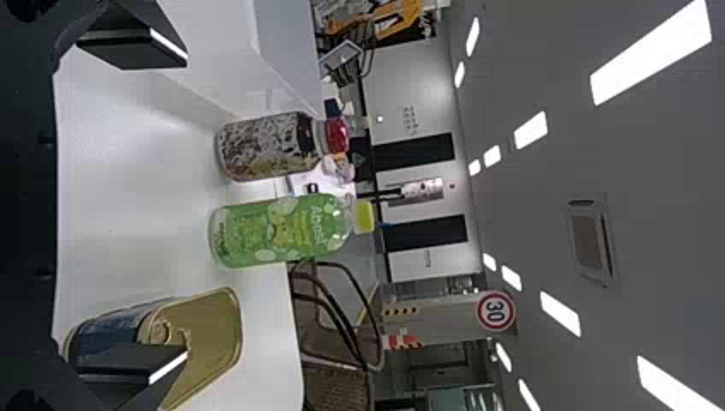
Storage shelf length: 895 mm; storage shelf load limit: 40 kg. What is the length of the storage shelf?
The storage shelf is 895 mm long.
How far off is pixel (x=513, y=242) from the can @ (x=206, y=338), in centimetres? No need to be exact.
622 centimetres
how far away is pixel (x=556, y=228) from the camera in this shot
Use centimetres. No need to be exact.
427 centimetres
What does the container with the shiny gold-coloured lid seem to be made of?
Metal
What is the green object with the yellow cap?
A bottle
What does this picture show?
A sideways view of a white table holding two bottles and a tin can near a gripper, in a large indoor space with rows of ceiling lights.
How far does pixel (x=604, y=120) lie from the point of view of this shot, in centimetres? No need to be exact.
307 centimetres
